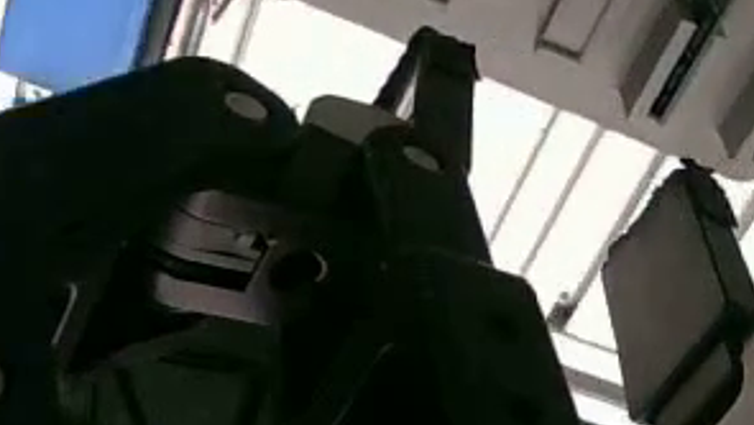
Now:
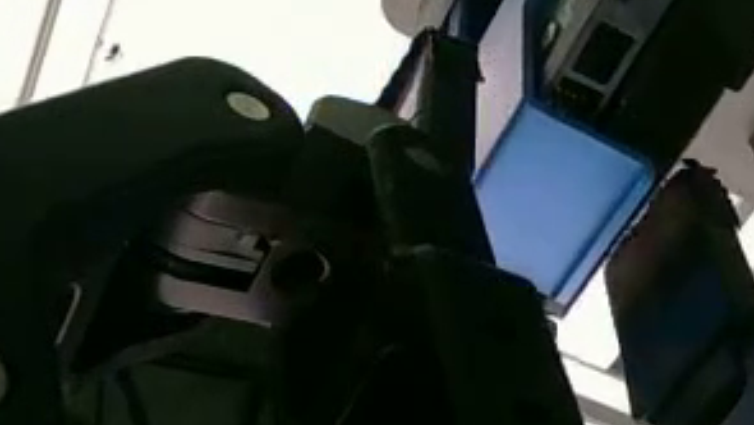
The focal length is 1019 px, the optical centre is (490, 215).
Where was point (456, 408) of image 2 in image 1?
on the gripper
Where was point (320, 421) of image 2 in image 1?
on the gripper
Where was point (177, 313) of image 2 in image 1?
on the gripper
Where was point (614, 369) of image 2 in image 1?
hidden
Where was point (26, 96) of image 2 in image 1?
out of view
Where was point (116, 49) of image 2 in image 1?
out of view
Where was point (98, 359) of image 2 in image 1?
on the gripper
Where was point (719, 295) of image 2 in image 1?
on the gripper
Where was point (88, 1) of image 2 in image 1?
out of view
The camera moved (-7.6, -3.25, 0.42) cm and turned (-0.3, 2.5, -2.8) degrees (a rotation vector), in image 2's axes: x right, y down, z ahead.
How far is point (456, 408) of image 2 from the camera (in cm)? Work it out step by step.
Match in image 1: it moves with the camera, so can't triangulate
Estimated depth ≈ 7.7 cm
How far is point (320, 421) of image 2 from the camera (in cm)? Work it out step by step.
Match in image 1: it moves with the camera, so can't triangulate
Estimated depth ≈ 9.8 cm
